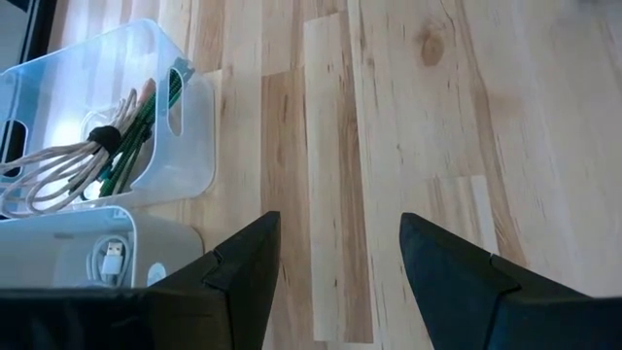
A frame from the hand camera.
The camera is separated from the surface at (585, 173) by 21 cm.
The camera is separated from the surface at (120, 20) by 39 cm.
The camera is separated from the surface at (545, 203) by 21 cm.
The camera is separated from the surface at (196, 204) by 29 cm.
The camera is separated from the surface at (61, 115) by 38 cm.
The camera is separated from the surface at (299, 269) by 25 cm.
